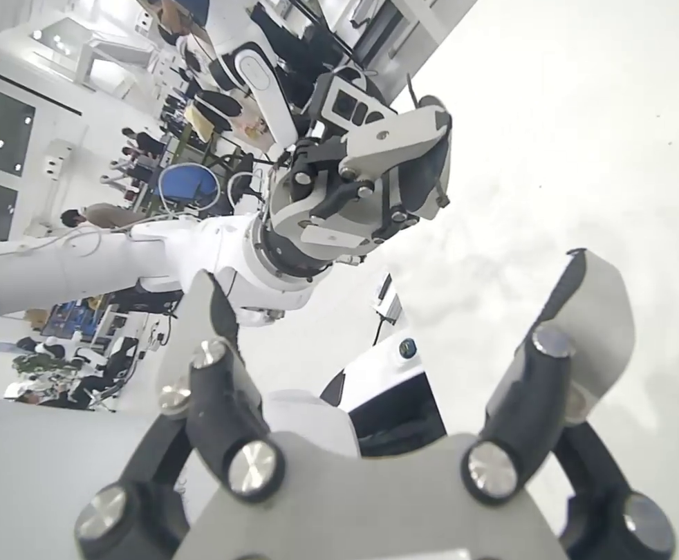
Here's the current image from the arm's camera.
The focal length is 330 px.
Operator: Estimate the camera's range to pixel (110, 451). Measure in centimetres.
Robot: 35.5cm
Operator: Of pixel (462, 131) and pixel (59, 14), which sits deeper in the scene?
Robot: pixel (59, 14)
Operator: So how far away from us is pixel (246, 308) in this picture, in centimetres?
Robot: 31.7cm
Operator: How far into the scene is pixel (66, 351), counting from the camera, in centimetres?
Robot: 413.2cm
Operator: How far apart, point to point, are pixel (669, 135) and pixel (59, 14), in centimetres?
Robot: 631.9cm
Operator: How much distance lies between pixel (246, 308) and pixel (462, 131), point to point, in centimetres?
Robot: 32.1cm
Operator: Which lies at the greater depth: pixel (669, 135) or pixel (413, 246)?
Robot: pixel (413, 246)
